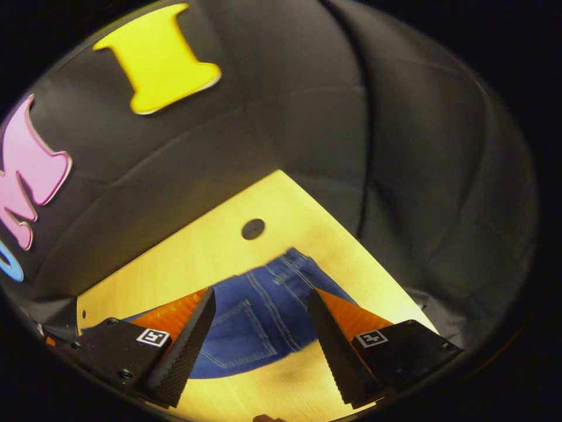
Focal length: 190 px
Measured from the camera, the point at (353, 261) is 0.269 m away.
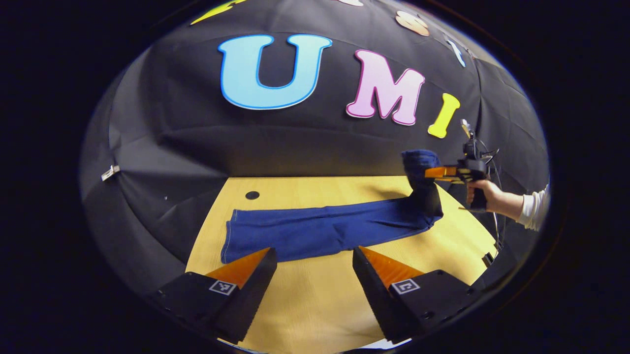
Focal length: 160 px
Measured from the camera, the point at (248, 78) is 0.316 m away.
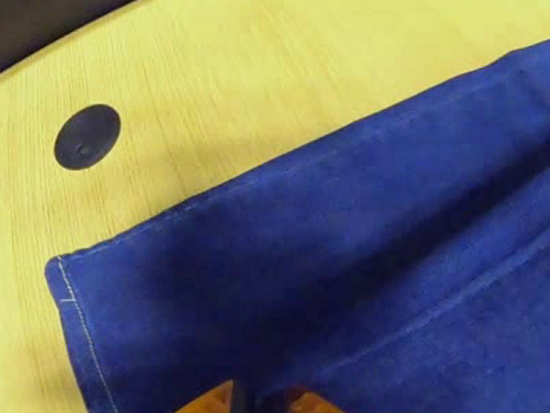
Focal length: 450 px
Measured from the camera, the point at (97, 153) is 0.262 m away.
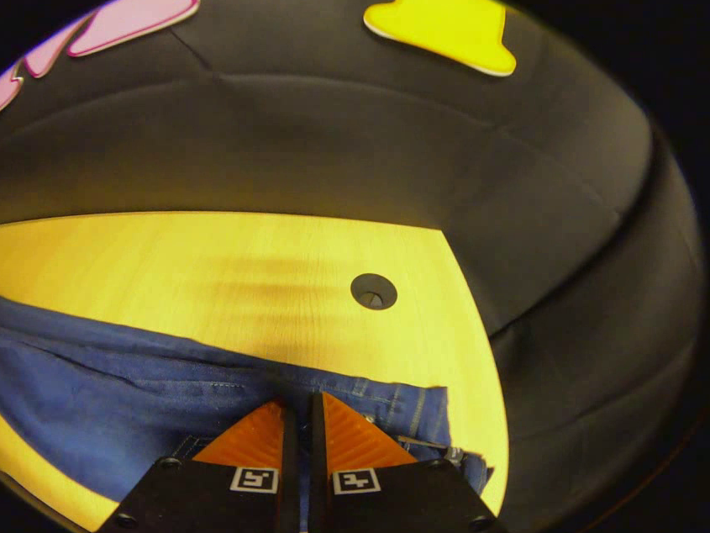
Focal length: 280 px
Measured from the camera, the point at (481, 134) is 0.222 m away.
